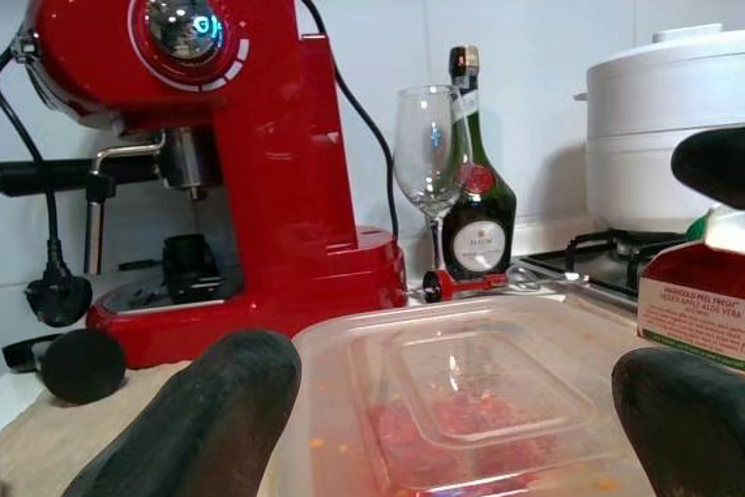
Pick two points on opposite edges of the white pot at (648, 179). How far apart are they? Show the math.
Physical size ≈ 9.3 cm
Edge pixels: (644, 133), (653, 230)
Apparent size = √((653 − 644)² + (230 − 133)²) = 97 px
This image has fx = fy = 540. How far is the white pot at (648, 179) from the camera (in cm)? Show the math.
Depth = focal length × physical size / apparent size = 540 × 9.3 / 97 = 51.8 cm
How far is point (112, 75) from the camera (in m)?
0.361
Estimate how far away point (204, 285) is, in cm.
49.8
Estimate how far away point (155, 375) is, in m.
0.393
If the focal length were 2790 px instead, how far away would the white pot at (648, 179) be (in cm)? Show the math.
Depth = focal length × physical size / apparent size = 2790 × 9.3 / 97 = 267.5 cm
